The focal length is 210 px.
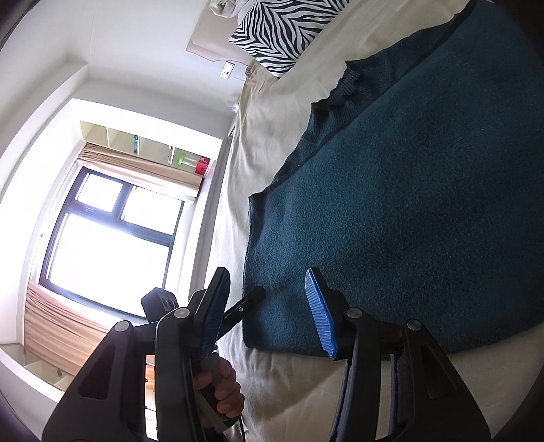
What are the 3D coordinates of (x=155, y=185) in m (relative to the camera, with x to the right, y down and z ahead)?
(-1.314, -0.388, 2.236)

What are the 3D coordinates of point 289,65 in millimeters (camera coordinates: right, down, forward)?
(75, -489, 544)

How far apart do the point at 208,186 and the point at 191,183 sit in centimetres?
80.1

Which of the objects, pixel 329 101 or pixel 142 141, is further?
pixel 142 141

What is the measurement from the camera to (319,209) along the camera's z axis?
0.715 ft

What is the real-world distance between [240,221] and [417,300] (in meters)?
0.393

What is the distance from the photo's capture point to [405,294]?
0.109 meters

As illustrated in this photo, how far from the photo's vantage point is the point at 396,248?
0.411 ft

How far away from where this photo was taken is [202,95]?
71.78 inches

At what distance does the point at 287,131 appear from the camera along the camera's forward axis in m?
0.386

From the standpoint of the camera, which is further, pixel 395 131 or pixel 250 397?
pixel 250 397

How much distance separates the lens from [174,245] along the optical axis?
2.226 metres

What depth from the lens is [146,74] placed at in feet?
4.946

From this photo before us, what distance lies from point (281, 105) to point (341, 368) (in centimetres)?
52.4

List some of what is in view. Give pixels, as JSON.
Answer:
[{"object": "window", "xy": [112, 221]}]

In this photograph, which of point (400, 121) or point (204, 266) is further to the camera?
point (204, 266)

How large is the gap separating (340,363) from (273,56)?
2.492ft

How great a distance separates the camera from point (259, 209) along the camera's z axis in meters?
0.357
